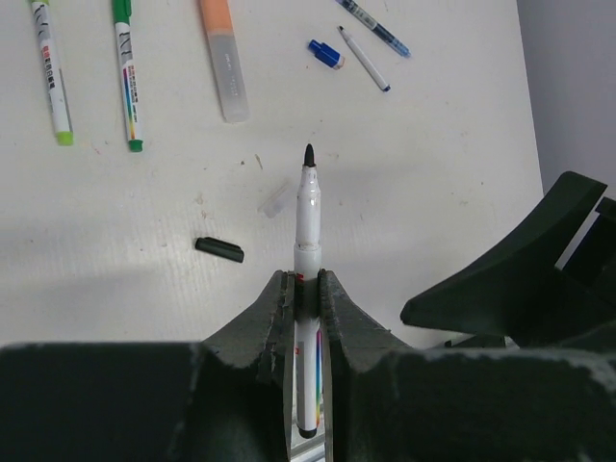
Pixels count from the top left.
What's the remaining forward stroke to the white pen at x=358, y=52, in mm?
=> 339
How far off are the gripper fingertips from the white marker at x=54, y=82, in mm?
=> 249
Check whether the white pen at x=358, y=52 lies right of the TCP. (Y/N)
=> Y
